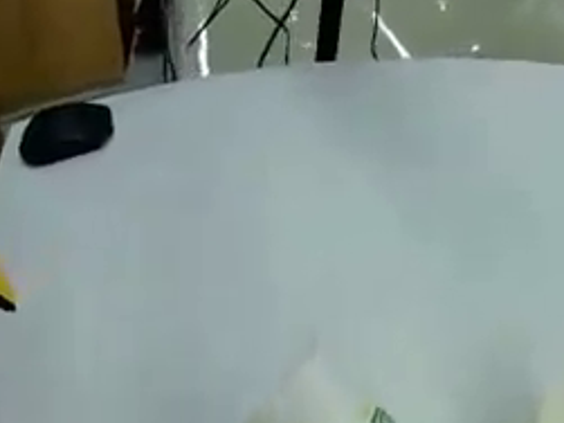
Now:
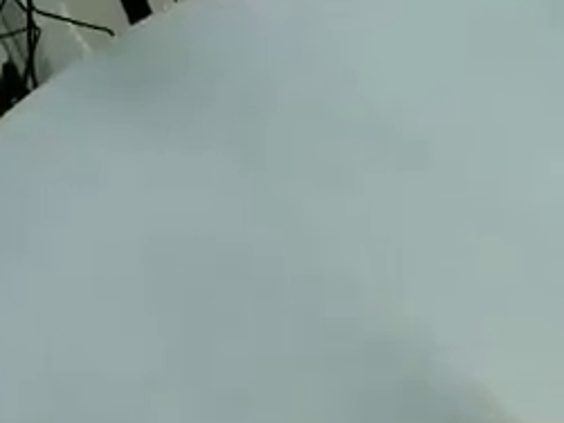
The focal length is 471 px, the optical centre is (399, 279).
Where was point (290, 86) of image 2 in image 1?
[469, 172]
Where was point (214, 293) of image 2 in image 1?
[404, 284]
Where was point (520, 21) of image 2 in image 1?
out of view
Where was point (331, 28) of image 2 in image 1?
[500, 139]
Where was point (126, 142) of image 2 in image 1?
[346, 155]
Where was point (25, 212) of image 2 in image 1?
[250, 164]
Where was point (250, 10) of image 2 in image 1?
[445, 95]
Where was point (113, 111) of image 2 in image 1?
[334, 124]
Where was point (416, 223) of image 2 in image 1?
[530, 293]
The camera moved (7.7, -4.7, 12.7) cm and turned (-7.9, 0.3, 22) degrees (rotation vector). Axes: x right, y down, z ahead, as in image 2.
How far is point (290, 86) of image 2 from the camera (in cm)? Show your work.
Match in image 1: (469, 172)
Lens distortion: too large to triangulate
Depth: about 26.8 cm
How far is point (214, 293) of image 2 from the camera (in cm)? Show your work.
Match in image 1: (404, 284)
Lens distortion: too large to triangulate
Depth: about 19.9 cm
